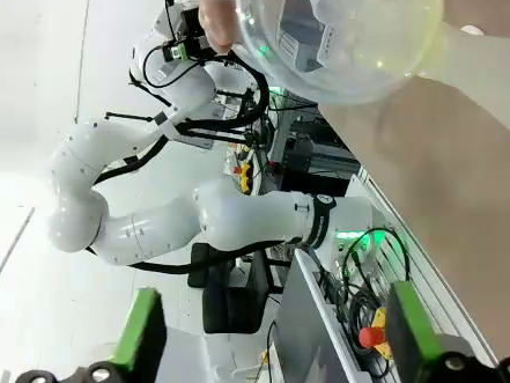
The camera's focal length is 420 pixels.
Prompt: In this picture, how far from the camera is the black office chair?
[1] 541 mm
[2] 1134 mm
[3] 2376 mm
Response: 3

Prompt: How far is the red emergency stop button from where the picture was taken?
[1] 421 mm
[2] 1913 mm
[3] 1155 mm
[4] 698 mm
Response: 4

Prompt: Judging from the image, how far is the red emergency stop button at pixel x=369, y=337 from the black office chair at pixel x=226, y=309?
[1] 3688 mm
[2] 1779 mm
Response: 2

